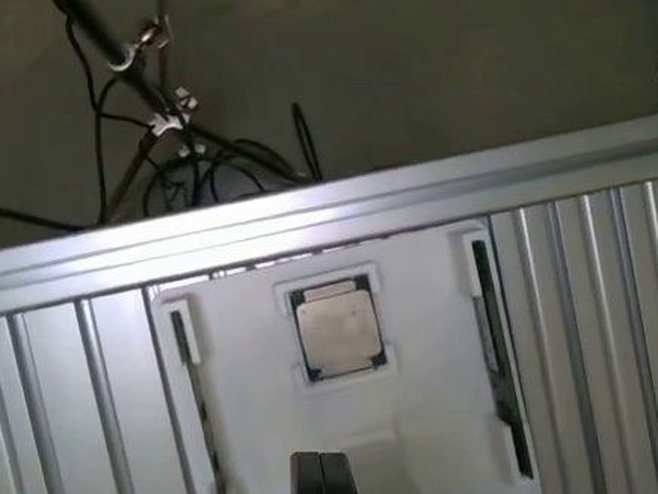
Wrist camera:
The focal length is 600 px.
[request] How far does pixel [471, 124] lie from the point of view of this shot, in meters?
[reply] 1.24 m.
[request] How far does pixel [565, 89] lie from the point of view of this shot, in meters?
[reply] 1.27 m.
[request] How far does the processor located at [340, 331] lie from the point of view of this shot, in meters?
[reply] 0.33 m.
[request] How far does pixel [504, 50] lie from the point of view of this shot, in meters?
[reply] 1.25 m.
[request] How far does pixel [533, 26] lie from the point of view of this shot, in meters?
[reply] 1.26 m.
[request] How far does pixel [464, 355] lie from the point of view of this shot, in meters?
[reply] 0.35 m.
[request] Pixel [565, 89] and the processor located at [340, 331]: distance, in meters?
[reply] 1.12 m.
